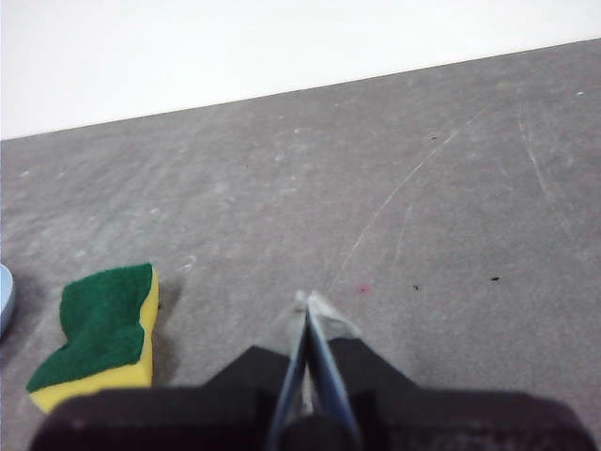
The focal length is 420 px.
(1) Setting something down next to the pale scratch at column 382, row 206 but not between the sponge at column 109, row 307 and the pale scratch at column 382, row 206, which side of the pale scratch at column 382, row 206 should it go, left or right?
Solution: Right.
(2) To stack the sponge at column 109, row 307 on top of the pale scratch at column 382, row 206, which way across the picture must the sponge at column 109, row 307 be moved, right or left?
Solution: Right.
